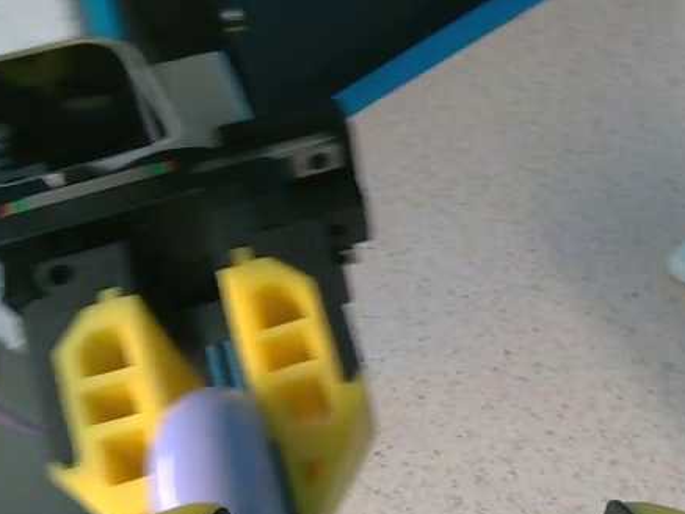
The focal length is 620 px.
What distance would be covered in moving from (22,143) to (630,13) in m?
0.667

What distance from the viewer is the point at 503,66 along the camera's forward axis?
669mm

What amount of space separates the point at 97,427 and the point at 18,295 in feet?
0.155

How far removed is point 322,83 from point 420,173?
0.765 feet

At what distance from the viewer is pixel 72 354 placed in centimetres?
13.9

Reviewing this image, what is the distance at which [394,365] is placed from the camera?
49.7 cm

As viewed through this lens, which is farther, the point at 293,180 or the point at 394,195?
the point at 394,195

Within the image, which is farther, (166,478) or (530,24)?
(530,24)

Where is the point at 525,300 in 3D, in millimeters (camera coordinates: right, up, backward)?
(147, -34, -479)

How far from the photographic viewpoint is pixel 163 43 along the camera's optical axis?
4.85 inches

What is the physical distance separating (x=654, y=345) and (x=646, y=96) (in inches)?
10.34

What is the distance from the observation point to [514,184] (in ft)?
1.833

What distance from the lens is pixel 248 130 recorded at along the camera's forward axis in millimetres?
165

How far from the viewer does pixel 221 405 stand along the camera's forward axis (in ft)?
0.387

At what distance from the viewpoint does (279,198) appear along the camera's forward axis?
0.490 feet

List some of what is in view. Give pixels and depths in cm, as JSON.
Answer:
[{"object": "case", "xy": [239, 464], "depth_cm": 11.0}]

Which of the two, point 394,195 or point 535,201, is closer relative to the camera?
point 535,201

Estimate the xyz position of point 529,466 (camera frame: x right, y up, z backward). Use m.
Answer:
(0.127, -0.143, -0.398)
